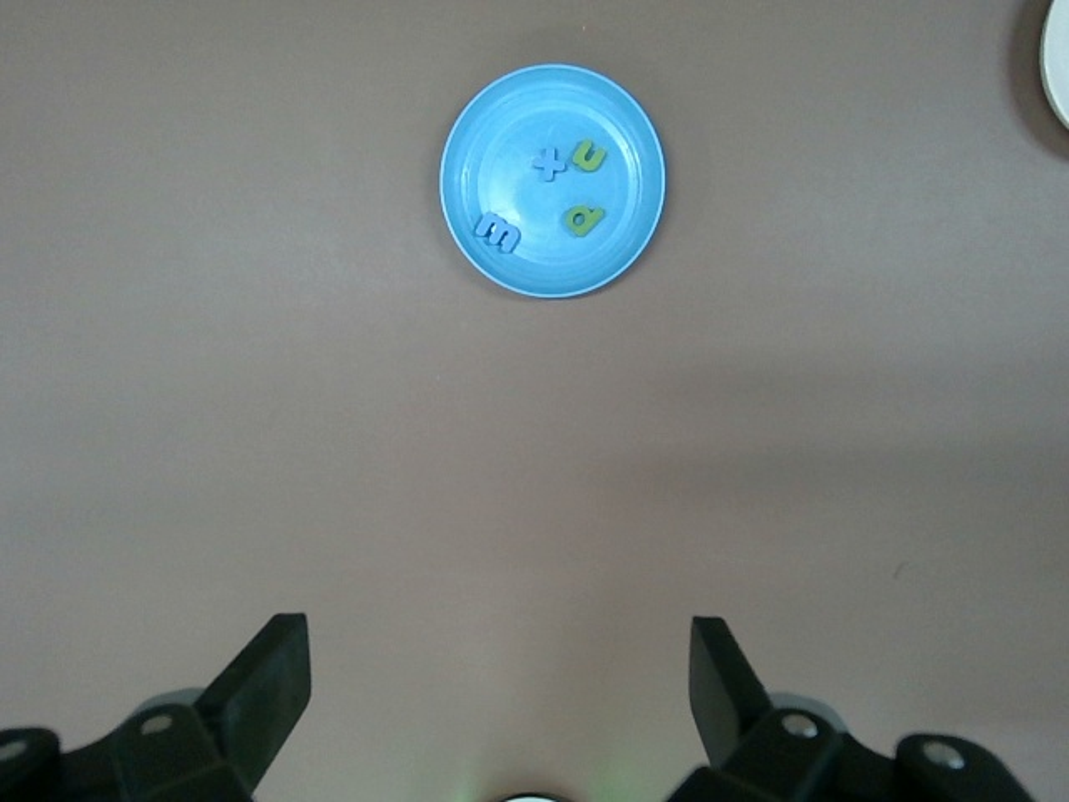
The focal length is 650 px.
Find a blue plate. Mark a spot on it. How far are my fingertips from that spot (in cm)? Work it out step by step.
Where the fingertips would meet: pixel (499, 653), depth ~ 16.4 cm
Blue plate: pixel (628, 218), depth ~ 58.7 cm
Forward = object depth - fingertip depth = 58.7 - 16.4 = 42.3 cm
Right of the fingertips ~ 9.1 cm
Down from the fingertips ~ -23.5 cm
Total distance = sqrt(forward**2 + right**2 + down**2) = sqrt(42.3**2 + 9.1**2 + (-23.5)**2) = 49.2 cm
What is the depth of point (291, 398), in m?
0.634
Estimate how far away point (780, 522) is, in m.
0.641
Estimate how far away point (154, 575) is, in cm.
66.9
